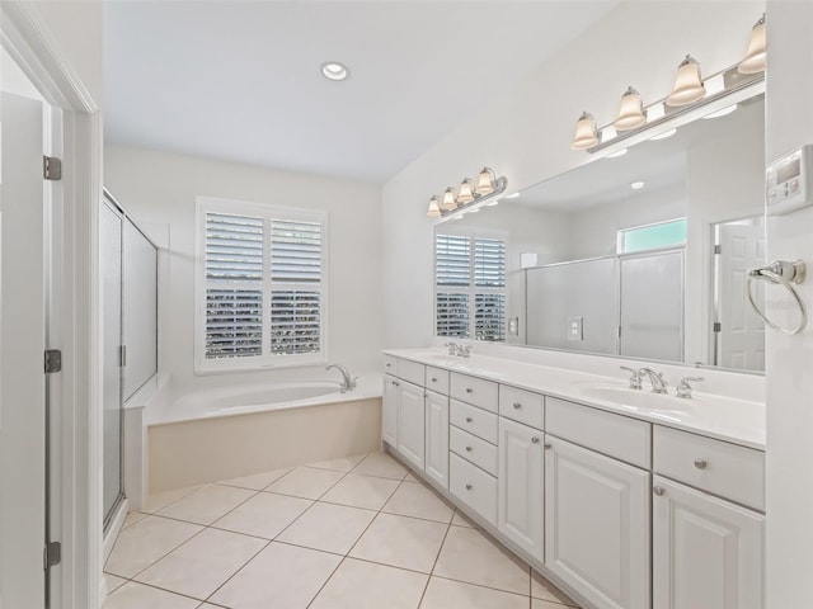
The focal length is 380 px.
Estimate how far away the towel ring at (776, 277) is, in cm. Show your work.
Opposite edges: (783, 260), (783, 333)
Physical size ~ 14.1 cm
Apparent size = 333 - 260 = 73 px
Depth = focal length * physical size / apparent size = 380 * 14.1 / 73 = 73.4 cm
